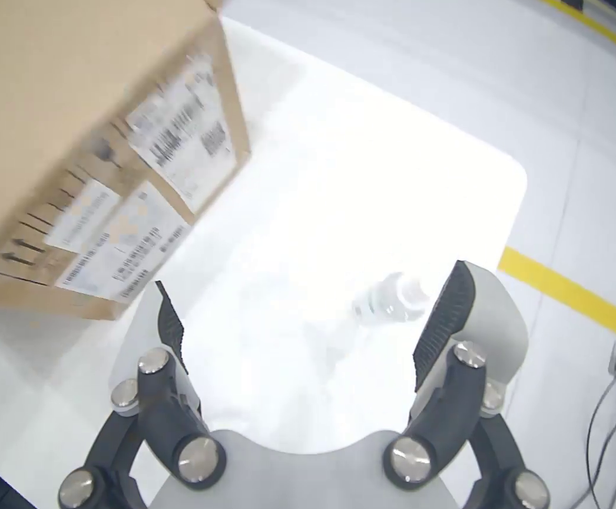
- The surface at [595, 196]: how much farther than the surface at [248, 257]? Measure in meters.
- Around 0.722m.
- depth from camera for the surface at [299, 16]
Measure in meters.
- Around 1.213m.
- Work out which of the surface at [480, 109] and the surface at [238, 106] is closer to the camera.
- The surface at [238, 106].
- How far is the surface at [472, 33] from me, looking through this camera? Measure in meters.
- Around 1.234m.
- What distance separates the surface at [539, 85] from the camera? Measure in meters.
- Around 1.162m.
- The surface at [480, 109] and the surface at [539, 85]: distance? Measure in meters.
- Around 0.369m.
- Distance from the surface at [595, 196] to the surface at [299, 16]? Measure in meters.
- Around 1.449m.
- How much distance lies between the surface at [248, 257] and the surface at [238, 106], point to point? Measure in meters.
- Around 0.151m.
